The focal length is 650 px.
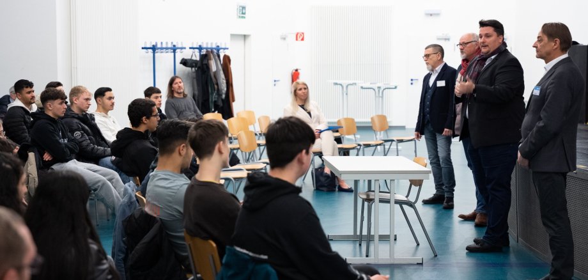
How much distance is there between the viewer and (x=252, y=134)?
24.5 ft

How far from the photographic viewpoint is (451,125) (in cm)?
637

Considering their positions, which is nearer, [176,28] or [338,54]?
[176,28]

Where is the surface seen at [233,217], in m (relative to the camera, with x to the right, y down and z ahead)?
(-0.26, 0.33, 2.78)

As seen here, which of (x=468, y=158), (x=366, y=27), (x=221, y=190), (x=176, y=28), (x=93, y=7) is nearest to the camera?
(x=221, y=190)

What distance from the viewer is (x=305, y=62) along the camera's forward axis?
47.9 feet

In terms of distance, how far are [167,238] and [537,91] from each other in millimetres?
2411

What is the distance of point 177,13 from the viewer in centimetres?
1110

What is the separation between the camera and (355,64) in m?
14.7

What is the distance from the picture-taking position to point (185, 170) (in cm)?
440

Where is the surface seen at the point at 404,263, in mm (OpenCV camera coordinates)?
(795, 882, 4684)

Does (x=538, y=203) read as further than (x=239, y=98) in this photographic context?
No

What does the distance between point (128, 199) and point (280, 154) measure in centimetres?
144

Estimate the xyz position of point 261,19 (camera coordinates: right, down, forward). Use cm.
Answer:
(-66, -240, 1304)

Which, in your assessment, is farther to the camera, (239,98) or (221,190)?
(239,98)

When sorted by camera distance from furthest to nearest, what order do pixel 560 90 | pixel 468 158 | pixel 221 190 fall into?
pixel 468 158 → pixel 560 90 → pixel 221 190

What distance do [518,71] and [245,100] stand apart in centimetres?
861

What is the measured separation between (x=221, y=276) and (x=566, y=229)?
7.81ft

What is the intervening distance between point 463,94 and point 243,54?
8.44 meters

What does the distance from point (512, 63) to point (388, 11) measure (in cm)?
1010

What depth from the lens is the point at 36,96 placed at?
8.10 metres

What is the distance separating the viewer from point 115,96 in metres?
9.73

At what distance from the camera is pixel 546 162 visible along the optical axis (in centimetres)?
391
